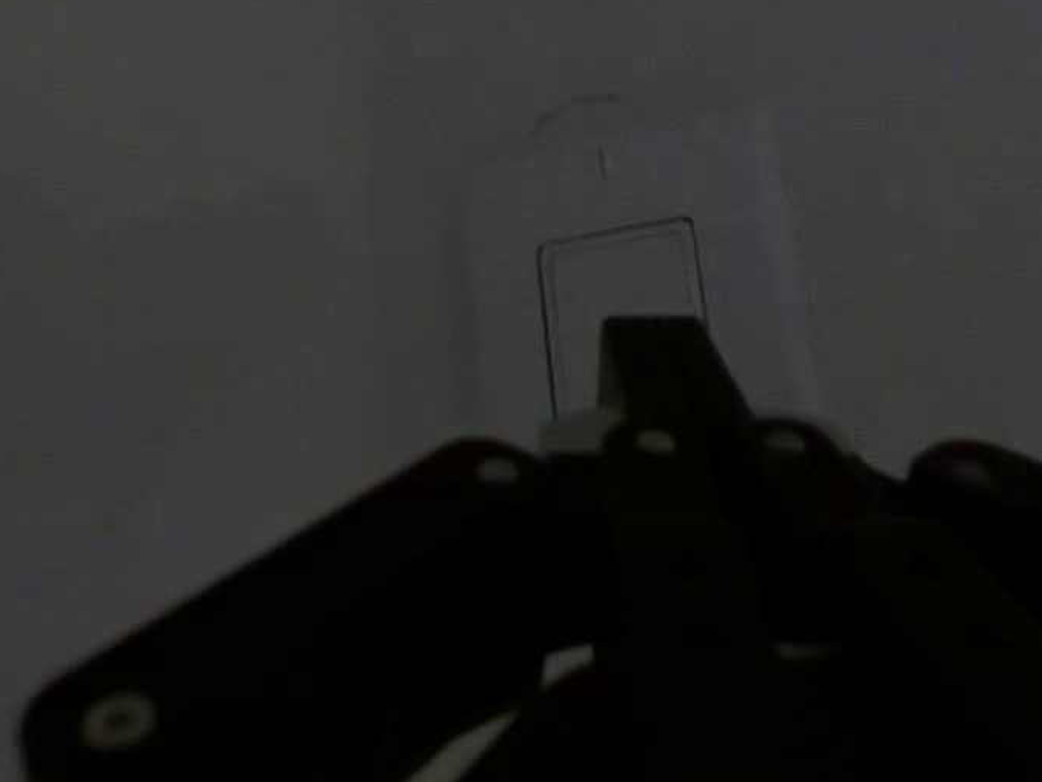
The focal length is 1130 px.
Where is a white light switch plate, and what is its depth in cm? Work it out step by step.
Location: (630, 222)
Edge pixels: (472, 287), (792, 252)
Size in the image = sqrt((792 - 472)^2 + (287 - 252)^2) = 322 px
True size: about 7.0 cm
Distance from the camera = focal length * true size / size in the image = 1130 * 7.0 / 322 = 24.6 cm
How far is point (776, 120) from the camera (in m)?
0.24
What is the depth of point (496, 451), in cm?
12.1
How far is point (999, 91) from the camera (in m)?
0.22
